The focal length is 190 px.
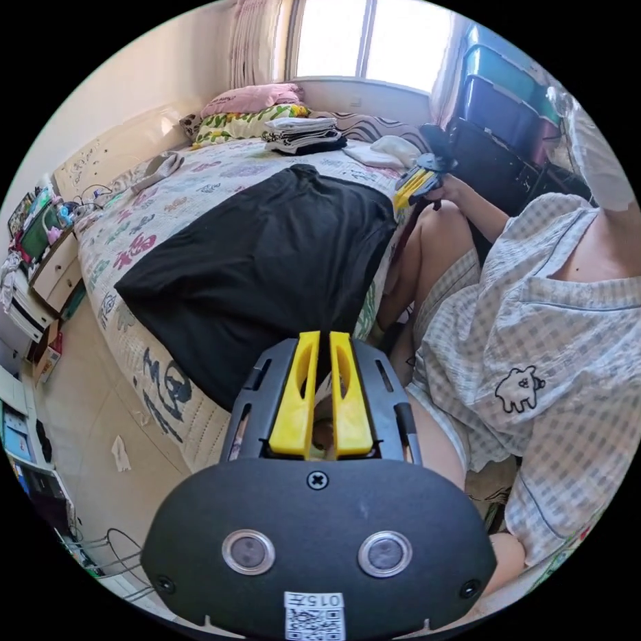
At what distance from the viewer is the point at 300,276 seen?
240 millimetres

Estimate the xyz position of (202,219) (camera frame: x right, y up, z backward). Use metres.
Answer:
(-0.231, 0.199, -0.305)

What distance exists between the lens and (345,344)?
0.355 feet

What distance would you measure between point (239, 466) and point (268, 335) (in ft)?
0.49

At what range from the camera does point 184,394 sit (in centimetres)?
15.0

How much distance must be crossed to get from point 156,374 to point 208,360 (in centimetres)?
7.5

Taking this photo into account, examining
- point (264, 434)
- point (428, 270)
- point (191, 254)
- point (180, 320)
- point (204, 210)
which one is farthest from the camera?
point (428, 270)

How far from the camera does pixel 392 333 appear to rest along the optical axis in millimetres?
672

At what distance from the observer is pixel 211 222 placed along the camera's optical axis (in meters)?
0.30

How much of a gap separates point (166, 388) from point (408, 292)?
650 millimetres

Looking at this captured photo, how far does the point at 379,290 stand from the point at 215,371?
348 millimetres

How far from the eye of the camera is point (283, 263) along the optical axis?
9.70 inches

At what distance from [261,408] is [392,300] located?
657 mm

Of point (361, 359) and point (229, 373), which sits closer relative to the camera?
point (361, 359)

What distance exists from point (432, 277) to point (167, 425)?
61.7 centimetres

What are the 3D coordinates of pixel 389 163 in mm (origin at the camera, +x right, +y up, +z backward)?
(267, 622, -581)

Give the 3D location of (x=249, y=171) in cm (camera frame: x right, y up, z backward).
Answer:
(-22.1, 46.1, -46.9)

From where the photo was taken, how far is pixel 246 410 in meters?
0.07

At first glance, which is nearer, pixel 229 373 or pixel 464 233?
pixel 229 373

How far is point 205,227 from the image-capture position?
0.29 meters

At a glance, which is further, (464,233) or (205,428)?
(464,233)

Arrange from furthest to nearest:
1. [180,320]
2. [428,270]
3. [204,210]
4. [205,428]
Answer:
[428,270] > [204,210] > [180,320] > [205,428]

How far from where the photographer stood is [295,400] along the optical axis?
7.5 centimetres
